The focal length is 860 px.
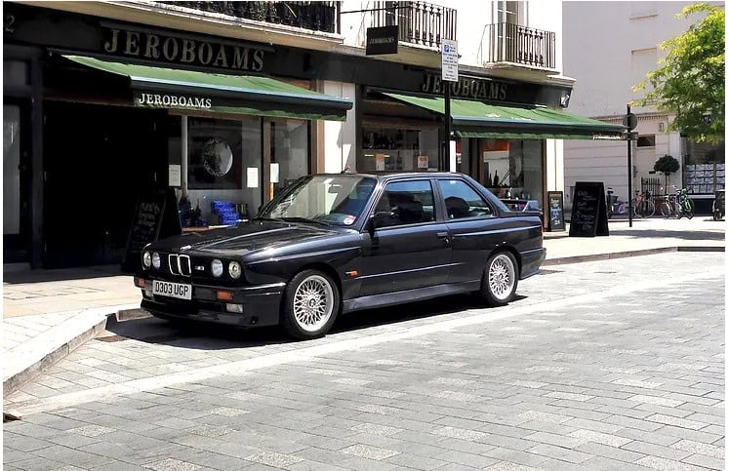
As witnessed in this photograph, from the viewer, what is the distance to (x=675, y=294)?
10.9 m

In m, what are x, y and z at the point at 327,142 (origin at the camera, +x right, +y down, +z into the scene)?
(-0.73, -1.82, 16.88)

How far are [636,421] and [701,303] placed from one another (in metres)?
5.30

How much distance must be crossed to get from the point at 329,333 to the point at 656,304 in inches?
157

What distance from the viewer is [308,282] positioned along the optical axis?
8141mm

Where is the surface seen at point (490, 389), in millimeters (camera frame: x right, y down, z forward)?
(883, 1082, 6031)

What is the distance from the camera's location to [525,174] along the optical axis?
74.5 feet

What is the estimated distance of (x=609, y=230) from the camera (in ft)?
79.0

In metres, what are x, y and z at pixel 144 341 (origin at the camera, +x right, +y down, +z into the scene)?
(-2.12, 1.03, 8.31)

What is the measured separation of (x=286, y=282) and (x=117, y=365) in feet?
5.42

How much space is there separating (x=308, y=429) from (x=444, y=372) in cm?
180

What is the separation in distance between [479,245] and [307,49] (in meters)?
7.66

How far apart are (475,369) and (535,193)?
1672cm

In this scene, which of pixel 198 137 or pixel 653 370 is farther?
pixel 198 137

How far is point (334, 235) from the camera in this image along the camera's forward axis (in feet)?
27.6

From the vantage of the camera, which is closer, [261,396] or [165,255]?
[261,396]

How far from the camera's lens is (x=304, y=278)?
26.5ft

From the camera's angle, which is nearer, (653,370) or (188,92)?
(653,370)

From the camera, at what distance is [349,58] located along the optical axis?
17.0m

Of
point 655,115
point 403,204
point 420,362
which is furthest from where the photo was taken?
point 655,115

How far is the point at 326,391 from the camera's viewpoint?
6.12m

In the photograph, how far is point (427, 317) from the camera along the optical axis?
962cm

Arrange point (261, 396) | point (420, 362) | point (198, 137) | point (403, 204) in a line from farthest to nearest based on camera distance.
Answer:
1. point (198, 137)
2. point (403, 204)
3. point (420, 362)
4. point (261, 396)
